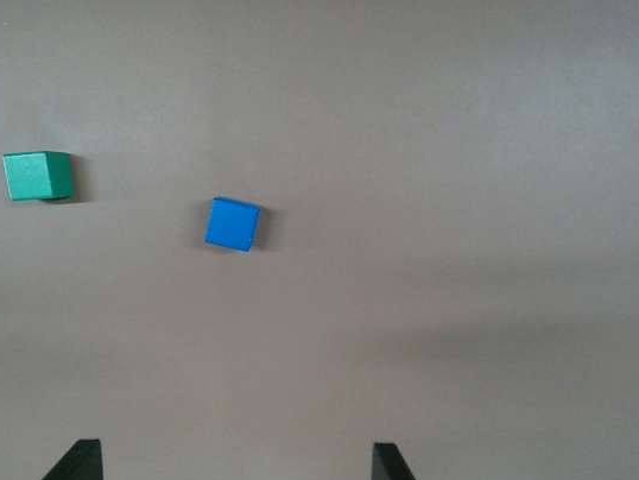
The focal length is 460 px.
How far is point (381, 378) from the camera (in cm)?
58.3
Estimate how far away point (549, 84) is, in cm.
49.4
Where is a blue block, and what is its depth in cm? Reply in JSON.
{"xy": [231, 228], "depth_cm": 49.7}
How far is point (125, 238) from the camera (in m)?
0.56
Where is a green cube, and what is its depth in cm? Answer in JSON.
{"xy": [38, 175], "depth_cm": 49.5}
